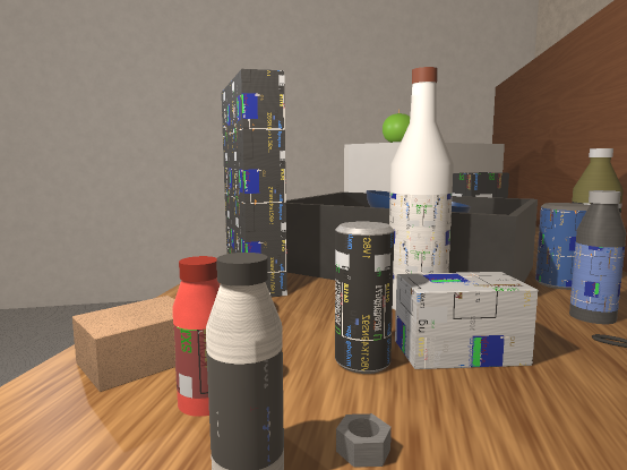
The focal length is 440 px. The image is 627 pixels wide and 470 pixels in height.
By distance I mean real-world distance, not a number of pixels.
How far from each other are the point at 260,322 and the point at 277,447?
8.2cm

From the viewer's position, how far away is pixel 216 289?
0.34 metres

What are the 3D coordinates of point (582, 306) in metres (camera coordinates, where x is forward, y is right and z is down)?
(0.546, 0.317, 0.084)

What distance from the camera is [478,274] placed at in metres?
0.47

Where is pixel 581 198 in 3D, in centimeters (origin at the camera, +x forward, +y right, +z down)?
(70.6, 41.0, -5.6)

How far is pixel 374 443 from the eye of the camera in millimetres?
285

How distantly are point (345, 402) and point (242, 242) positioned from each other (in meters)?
0.32

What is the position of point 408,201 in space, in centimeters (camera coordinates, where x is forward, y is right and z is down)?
(54.6, 11.3, -4.1)

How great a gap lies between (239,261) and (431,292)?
21.9cm

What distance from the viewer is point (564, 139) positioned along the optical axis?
42.16 inches

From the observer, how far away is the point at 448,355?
42.0 centimetres

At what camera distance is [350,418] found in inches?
12.24

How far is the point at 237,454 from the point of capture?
257 millimetres

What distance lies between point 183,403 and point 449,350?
0.24 meters

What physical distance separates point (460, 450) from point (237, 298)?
0.19 metres

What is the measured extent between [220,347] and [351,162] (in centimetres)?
89.0

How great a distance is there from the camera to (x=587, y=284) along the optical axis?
0.54 metres

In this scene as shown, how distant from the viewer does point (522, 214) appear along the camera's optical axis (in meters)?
0.62
